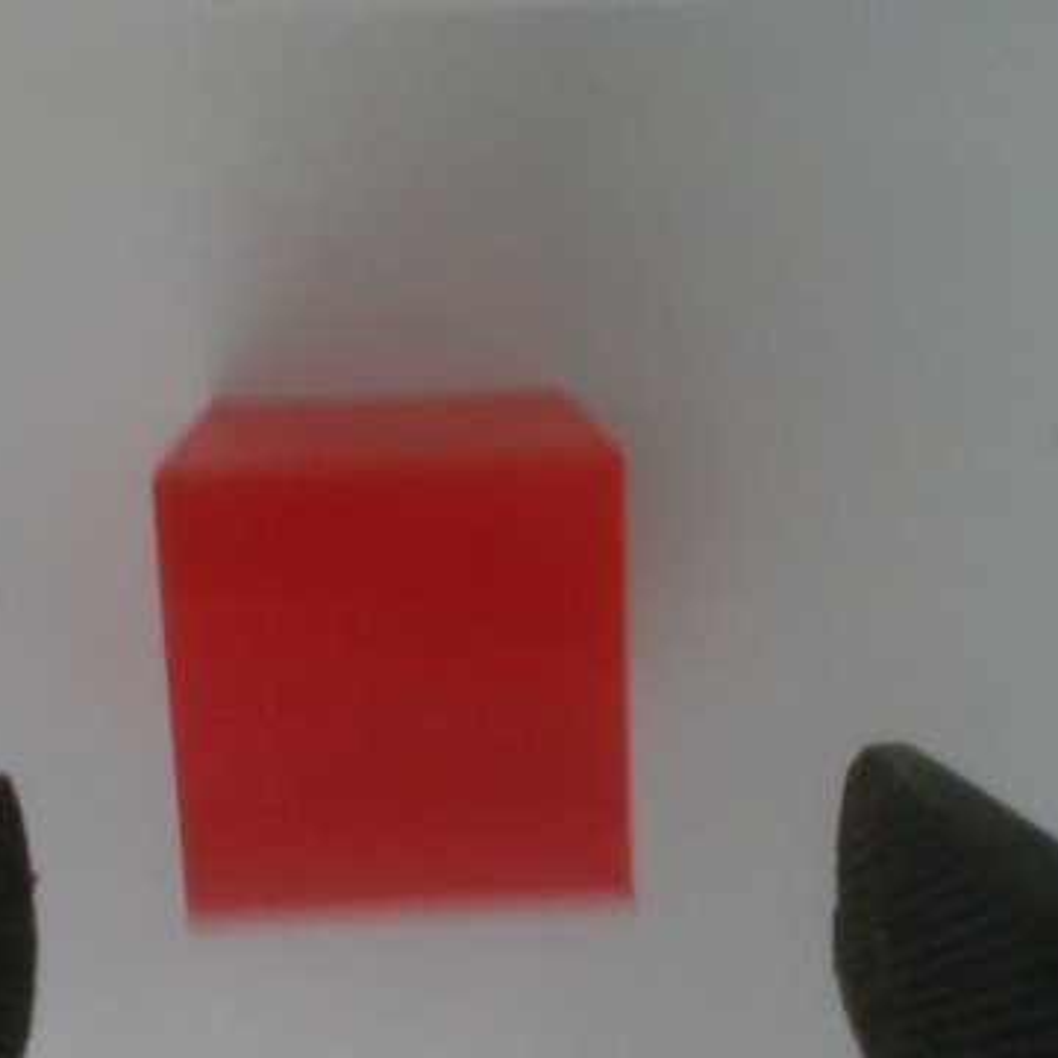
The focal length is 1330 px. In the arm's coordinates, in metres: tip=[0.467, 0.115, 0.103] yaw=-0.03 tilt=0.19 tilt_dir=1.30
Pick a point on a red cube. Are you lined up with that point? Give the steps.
Red cube: pixel (395, 653)
Going straight down, the gripper lands at: (427, 779)
Offset right in the image ~ -0.002 m
Offset up in the image ~ 0.014 m
Image right, in the arm's axes = (cos(yaw), sin(yaw)) = (cos(-0.03), sin(-0.03)) = (1.000, -0.030)
Image up, in the arm's axes = (-sin(yaw), cos(yaw)) = (0.030, 1.000)
Move = offset right * image right + offset up * image up = -0.002 * (1.000, -0.030) + 0.014 * (0.030, 1.000) = (-0.002, 0.014) m
Target = tip + move = (0.467, 0.115) + (-0.002, 0.014) = (0.465, 0.129) m
Length of the move = sqrt((-0.002)**2 + 0.014**2) = 0.014 m
Lined up (within 0.02 m)? 0.014 < 0.02, so yes
